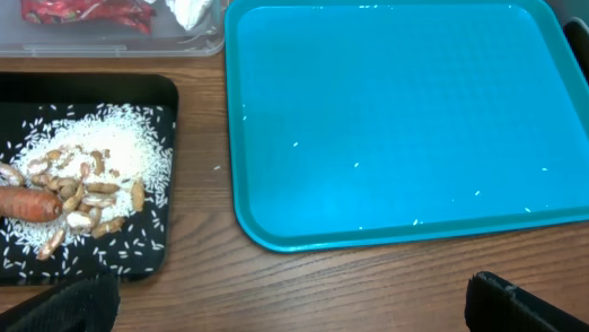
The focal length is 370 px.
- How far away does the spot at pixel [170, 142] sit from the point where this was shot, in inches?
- 14.1 in
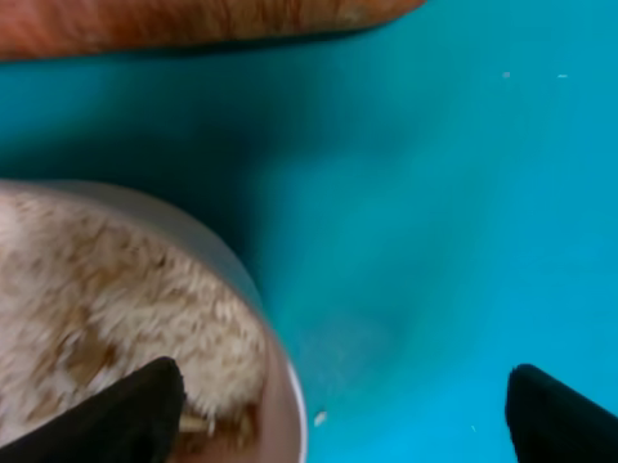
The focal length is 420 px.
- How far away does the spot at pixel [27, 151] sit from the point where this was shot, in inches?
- 4.6 in
